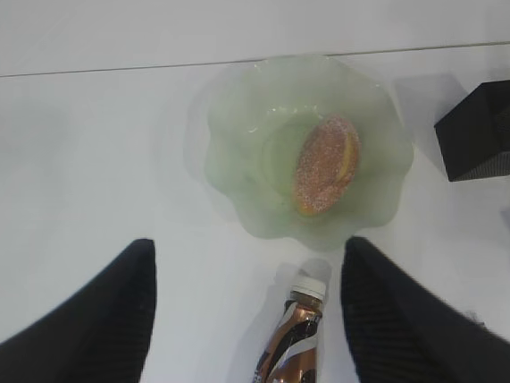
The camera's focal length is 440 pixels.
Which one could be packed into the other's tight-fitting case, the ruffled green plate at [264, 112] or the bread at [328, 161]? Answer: the bread
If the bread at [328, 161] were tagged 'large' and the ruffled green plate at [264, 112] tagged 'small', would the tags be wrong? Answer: yes
